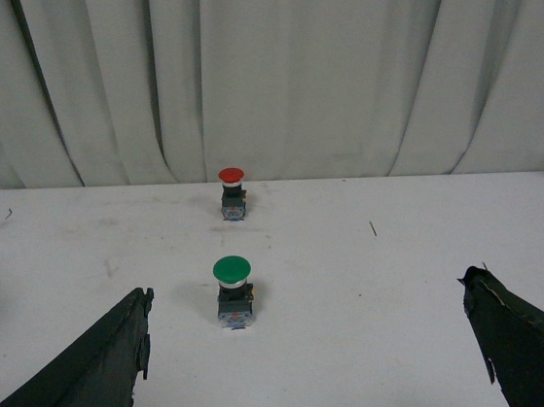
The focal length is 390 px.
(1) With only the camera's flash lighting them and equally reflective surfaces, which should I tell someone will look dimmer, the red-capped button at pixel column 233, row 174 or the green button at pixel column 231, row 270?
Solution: The red-capped button.
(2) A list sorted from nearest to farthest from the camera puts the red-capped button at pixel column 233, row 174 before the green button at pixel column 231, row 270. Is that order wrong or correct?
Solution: Wrong.
